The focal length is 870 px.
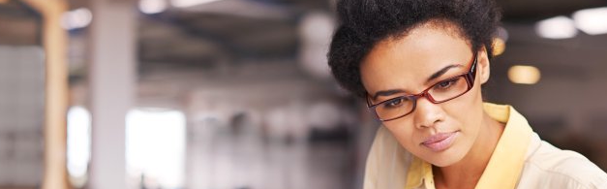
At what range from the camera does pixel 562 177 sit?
1.33 metres

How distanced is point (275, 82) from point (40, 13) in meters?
10.7

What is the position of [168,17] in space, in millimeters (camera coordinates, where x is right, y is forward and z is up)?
(-2251, 14569, 1279)

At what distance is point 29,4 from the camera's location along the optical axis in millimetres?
6364

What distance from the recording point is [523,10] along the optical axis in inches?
503

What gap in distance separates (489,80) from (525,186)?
23cm

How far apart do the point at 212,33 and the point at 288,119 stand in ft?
7.01

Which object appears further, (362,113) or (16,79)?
(362,113)

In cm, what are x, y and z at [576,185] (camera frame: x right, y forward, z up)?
(40, 129, -13)

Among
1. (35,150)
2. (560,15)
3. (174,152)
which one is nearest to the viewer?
(35,150)

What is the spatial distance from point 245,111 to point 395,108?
16.0 meters

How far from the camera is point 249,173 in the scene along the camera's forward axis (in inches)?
671

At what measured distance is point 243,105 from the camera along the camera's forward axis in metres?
17.6

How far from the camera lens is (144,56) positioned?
60.3 feet

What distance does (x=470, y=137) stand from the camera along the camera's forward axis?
4.78 feet

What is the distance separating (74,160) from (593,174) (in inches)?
827

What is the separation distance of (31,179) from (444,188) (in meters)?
5.81

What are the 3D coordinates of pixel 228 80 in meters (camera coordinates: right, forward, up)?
(-1.52, 17.77, 0.28)

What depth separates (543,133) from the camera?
15699 millimetres

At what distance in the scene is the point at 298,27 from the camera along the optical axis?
1421 centimetres

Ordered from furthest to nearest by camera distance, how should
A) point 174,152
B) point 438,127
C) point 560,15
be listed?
point 174,152 → point 560,15 → point 438,127

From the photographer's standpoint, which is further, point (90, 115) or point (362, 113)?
point (362, 113)

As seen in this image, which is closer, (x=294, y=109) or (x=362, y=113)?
(x=362, y=113)
